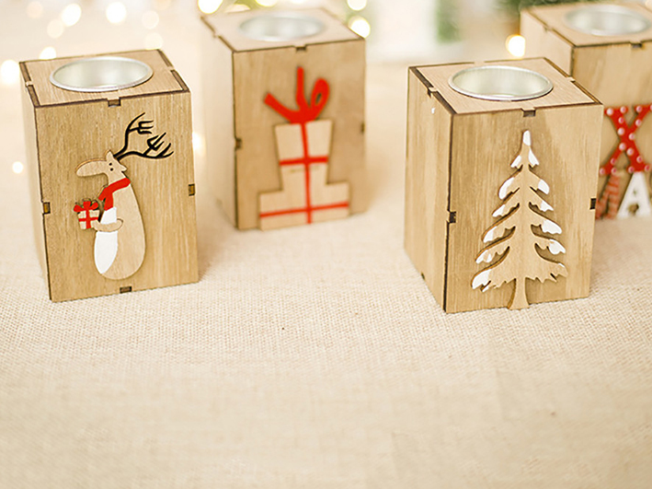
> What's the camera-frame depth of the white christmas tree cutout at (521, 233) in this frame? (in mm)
598 millimetres
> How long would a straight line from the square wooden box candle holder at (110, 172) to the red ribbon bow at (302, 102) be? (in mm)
99 millimetres
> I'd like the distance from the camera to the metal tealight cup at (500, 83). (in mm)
631 millimetres
